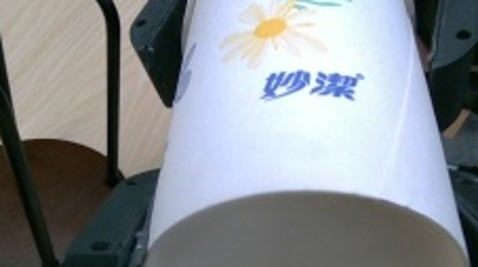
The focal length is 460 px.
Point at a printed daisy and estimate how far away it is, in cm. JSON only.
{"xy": [276, 32], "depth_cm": 7.5}
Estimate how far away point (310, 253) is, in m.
0.065
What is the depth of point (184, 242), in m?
0.064
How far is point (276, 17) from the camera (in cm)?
7.7
